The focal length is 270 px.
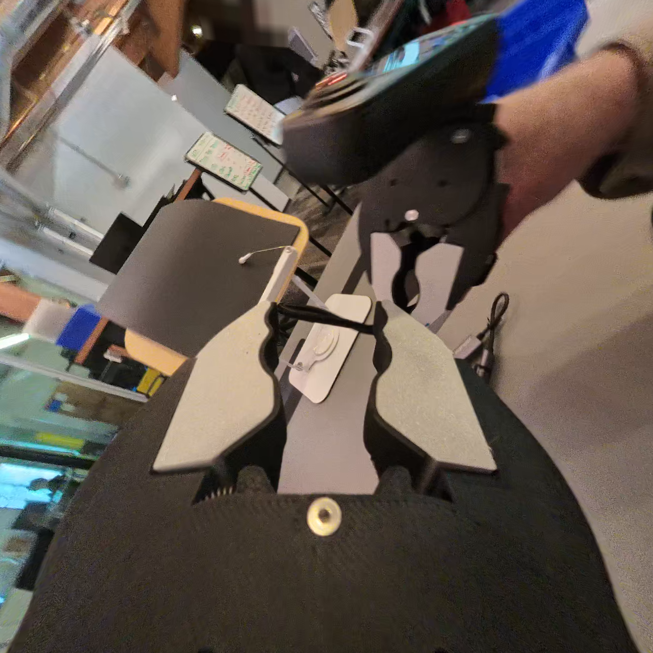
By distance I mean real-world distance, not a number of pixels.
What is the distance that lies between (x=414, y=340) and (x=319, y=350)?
0.47 meters

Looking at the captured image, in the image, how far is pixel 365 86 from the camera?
95mm

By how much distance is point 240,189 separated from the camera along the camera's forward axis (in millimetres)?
1415

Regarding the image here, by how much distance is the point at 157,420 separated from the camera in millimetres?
70

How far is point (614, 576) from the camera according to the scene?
0.596 feet

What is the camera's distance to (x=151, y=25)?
477.2 cm

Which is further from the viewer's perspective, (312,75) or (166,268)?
(312,75)

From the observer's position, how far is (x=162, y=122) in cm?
384.8

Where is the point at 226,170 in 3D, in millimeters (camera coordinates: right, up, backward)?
(-515, 807, -1415)

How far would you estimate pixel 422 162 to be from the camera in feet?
0.48

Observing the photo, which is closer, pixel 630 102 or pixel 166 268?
pixel 630 102

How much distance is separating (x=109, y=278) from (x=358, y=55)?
3.79 m

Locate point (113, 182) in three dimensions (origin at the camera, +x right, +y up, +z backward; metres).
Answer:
(-2.850, 1.922, -3.664)

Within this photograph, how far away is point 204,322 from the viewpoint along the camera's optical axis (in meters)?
0.46

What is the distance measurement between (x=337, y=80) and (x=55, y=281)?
13.795ft

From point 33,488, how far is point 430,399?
586.3 cm

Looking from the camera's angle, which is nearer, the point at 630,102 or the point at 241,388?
the point at 241,388
